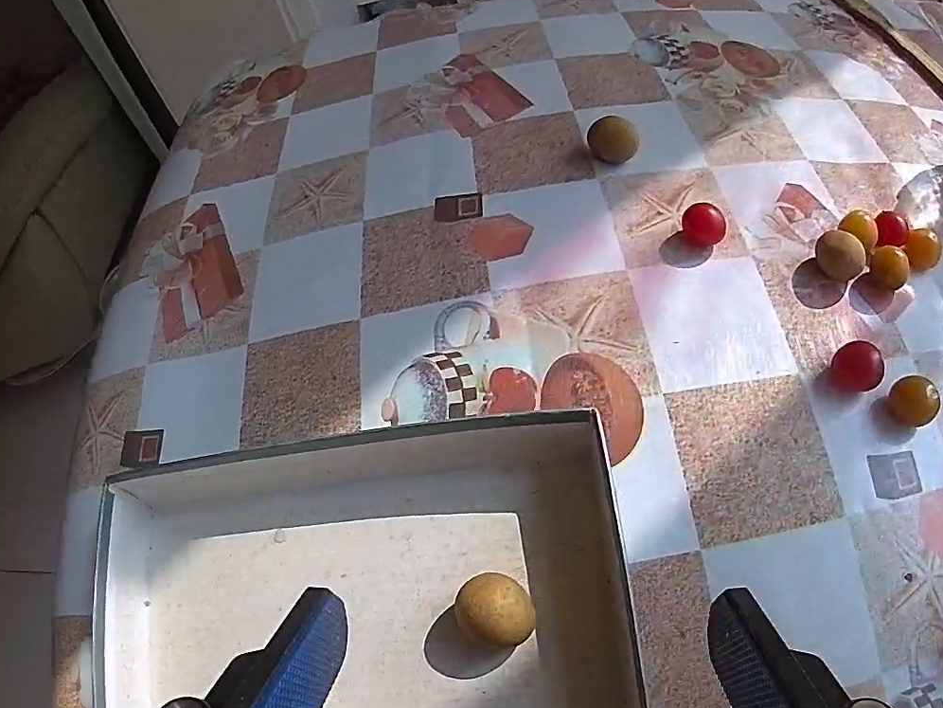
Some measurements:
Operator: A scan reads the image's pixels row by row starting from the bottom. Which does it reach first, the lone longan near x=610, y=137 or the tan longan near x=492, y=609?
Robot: the tan longan
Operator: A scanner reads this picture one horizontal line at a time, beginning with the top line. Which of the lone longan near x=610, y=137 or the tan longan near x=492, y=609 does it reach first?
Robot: the lone longan
